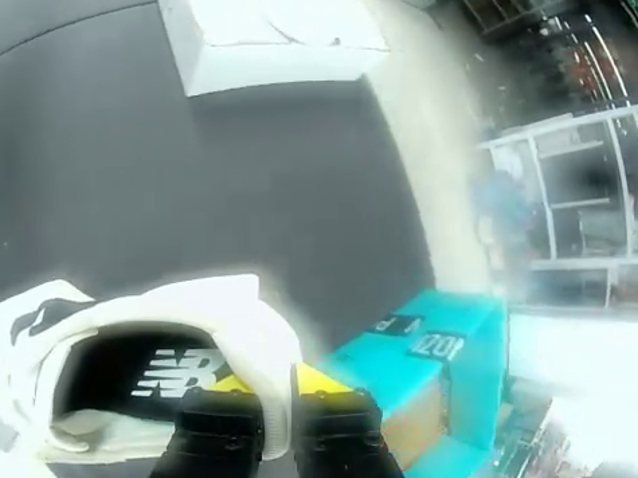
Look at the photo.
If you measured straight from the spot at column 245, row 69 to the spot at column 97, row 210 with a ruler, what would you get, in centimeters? About 23.7 centimeters, straight-line.
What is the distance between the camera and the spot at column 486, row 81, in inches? 109.7 inches.
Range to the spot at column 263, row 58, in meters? I'd estimate 0.282 meters.
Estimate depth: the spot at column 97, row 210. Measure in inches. The spot at column 97, row 210 sits about 9.4 inches away.
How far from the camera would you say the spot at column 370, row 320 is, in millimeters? It's about 414 millimeters away.
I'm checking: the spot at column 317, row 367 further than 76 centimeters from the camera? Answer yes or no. no
